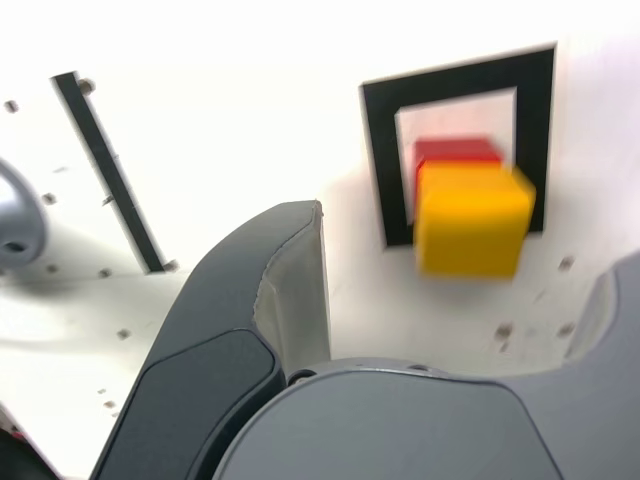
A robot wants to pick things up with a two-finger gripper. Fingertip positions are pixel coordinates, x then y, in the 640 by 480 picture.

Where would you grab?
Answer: [[394, 204], [535, 208]]

